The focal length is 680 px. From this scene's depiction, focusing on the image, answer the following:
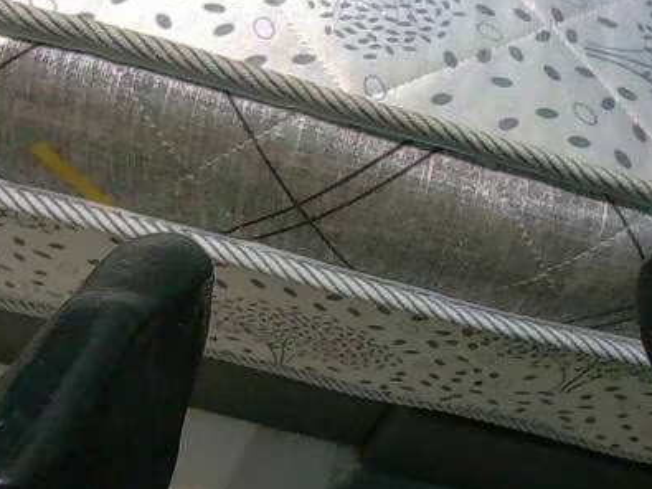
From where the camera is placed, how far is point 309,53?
23.0 cm

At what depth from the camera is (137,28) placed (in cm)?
22.6

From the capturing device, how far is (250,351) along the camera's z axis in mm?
355

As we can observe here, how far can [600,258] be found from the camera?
0.762ft

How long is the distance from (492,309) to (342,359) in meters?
0.10

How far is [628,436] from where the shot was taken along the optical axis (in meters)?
0.34

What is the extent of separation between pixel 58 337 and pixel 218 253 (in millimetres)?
190

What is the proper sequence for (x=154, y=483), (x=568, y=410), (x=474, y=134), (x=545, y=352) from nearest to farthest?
(x=154, y=483), (x=474, y=134), (x=545, y=352), (x=568, y=410)

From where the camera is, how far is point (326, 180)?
23.1 cm

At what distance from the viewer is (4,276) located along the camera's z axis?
33.1 centimetres

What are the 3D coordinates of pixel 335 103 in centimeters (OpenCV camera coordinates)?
(0.3, -4.7, 22.0)

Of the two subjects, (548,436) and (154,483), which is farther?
(548,436)

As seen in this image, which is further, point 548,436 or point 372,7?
point 548,436

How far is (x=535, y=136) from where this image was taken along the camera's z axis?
22.5 centimetres

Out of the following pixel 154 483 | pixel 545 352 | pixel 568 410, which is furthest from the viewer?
pixel 568 410

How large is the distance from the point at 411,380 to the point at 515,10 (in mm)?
184

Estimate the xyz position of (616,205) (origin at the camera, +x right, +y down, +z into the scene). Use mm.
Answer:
(101, -13, 225)

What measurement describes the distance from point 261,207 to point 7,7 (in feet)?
0.34

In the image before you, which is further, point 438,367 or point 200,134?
point 438,367

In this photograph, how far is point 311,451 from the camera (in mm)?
572

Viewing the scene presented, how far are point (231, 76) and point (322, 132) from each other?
0.113 ft

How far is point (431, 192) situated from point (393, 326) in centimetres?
7.4

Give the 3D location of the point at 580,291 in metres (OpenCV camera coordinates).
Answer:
(0.095, 0.018, 0.242)
